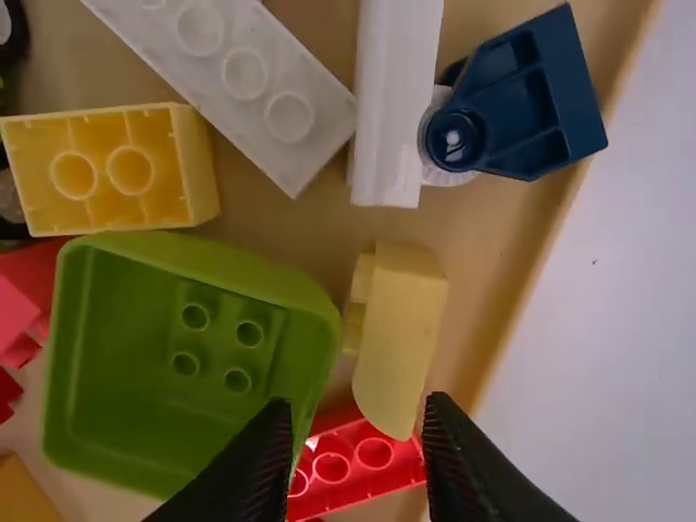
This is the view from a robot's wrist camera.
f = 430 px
Would a hand coming straight in from the left edge of the frame pass the green tub-shaped block at pixel (164, 359)'s horizontal position before reaching the pale yellow block at pixel (401, 325)'s?
Yes.
Swiping the green tub-shaped block at pixel (164, 359) away from the gripper: left or right, from the camera's view?
Left.
